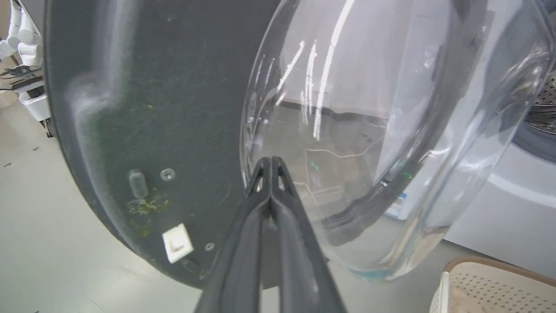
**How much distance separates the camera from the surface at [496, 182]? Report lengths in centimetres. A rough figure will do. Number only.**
39

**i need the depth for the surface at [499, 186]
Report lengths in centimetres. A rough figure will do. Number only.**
39

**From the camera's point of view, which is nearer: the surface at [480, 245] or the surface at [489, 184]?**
surface at [489, 184]

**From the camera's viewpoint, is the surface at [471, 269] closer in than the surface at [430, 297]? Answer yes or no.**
Yes

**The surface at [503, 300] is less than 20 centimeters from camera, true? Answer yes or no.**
No

